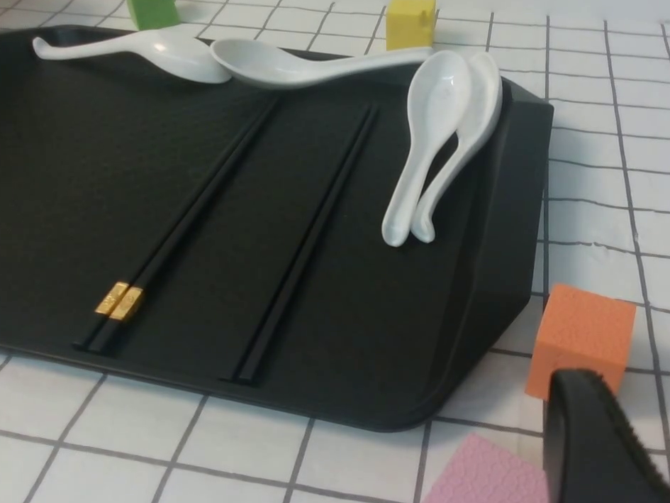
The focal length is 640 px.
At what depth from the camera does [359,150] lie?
40.2 centimetres

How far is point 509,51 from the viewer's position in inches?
18.68

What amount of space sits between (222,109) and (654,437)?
338mm

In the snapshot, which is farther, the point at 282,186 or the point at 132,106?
the point at 132,106

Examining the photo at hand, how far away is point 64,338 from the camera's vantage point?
12.33 inches

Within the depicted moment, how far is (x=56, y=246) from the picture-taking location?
14.24 inches

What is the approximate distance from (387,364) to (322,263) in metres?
0.07

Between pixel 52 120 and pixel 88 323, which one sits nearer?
pixel 88 323

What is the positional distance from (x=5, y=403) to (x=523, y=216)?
0.24 m

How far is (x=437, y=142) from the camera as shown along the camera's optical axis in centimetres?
36.8

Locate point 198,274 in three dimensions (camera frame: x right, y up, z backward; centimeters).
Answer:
(-7.0, -1.2, -33.6)

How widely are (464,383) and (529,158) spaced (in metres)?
0.12

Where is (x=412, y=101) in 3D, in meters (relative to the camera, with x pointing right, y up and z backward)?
(0.046, 0.088, -0.379)

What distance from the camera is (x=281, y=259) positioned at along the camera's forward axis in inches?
13.25

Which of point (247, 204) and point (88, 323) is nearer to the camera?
point (88, 323)

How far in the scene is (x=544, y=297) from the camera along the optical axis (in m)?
0.29

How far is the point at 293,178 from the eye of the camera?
386 mm

